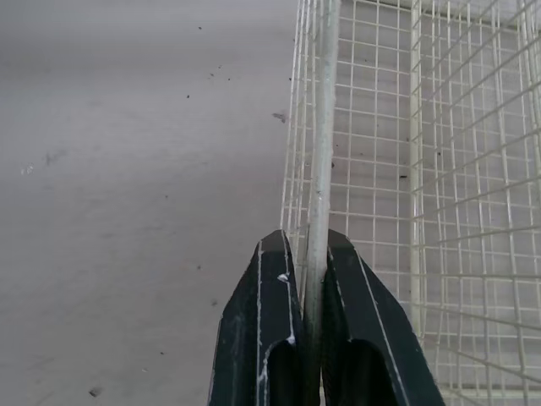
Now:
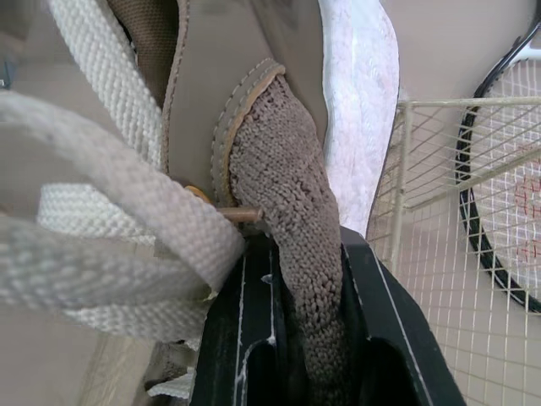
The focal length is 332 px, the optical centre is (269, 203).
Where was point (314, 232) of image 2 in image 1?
moved
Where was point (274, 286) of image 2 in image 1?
on the gripper
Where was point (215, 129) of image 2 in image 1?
out of view
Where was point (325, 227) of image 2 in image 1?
moved
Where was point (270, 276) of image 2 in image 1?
on the gripper
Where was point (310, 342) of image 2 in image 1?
moved
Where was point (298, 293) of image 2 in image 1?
moved
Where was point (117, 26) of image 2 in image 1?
out of view
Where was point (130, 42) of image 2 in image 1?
out of view
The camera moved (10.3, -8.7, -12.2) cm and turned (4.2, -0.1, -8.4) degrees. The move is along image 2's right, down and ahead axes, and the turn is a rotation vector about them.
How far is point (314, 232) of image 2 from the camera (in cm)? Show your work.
In image 1: it moved, so can't triangulate
Estimated depth ≈ 6.5 cm
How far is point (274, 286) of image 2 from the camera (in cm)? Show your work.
In image 1: it moves with the camera, so can't triangulate
Estimated depth ≈ 6.2 cm
